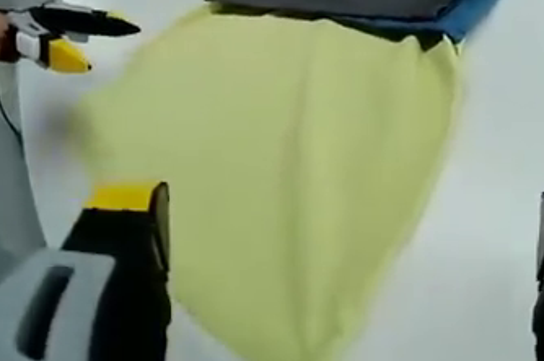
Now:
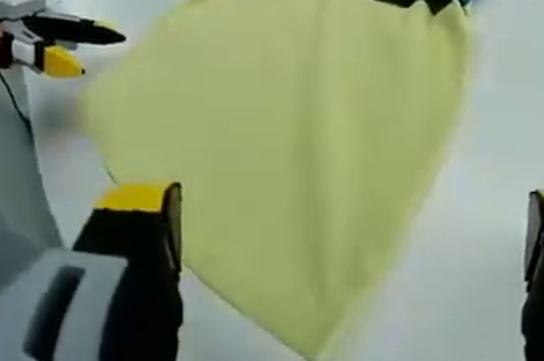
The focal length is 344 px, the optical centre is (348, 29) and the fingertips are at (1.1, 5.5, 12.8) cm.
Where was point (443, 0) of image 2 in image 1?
[434, 38]
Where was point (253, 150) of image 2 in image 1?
[239, 183]
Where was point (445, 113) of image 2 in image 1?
[432, 155]
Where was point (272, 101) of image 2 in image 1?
[259, 135]
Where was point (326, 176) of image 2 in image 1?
[310, 215]
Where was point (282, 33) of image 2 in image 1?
[271, 62]
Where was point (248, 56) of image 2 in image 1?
[236, 85]
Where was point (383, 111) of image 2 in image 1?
[369, 153]
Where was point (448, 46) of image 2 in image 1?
[438, 87]
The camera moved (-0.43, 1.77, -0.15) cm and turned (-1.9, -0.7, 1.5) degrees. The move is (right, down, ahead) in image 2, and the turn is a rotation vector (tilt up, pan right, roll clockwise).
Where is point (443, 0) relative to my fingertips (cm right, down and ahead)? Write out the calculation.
In image 1: (434, 38)
Lens distortion: small
Corrected for the turn = (434, 38) rotated by (1.9, 0.7, -1.5) degrees = (439, 24)
Shift in y = 24 - 0 = 24 px
Pixels from centre = 24 - 29 = -5 px
Depth = (focal length · move down - pixels from centre · move ahead) / shift = (344 · 1.77 - (-5) · (-0.15)) / 24 = (608.88 - 0.75) / 24 = 608.13 / 24 = 25.3 cm
Right of the camera ≈ 7.2 cm
Down from the camera ≈ -2.2 cm
Offset = (right, down, depth) - fingertips = (7.2, -2.2, 25.3) - (1.1, 5.5, 12.8) = (6.1, -7.7, 12.5) cm
Between the fingers? no
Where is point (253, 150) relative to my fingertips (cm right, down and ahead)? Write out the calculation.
In image 1: (239, 183)
Lens distortion: too large to triangulate
Depth ≈ 19.3 cm
Right of the camera ≈ -5.7 cm
Down from the camera ≈ 7.3 cm
Offset = (right, down, depth) - fingertips = (-5.7, 7.3, 19.3) - (1.1, 5.5, 12.8) = (-6.8, 1.8, 6.5) cm
Between the fingers? no
